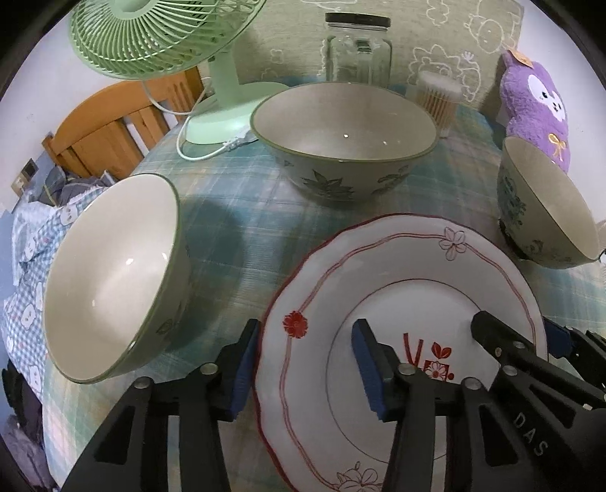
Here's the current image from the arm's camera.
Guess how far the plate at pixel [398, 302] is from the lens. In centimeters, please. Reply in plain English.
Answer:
In camera coordinates, the plate at pixel [398, 302] has a depth of 12.8 centimeters.
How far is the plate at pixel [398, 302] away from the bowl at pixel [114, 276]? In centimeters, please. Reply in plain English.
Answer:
From the plate at pixel [398, 302] to the bowl at pixel [114, 276] it is 19.5 centimeters.
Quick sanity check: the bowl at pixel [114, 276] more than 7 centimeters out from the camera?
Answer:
yep
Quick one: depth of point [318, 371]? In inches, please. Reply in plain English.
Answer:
Looking through the camera, point [318, 371] is about 4.3 inches away.
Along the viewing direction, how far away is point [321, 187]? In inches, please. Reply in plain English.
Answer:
Relative to the camera, point [321, 187] sits at a depth of 5.2 inches.
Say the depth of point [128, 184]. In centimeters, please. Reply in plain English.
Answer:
Point [128, 184] appears at a camera distance of 11.2 centimeters.
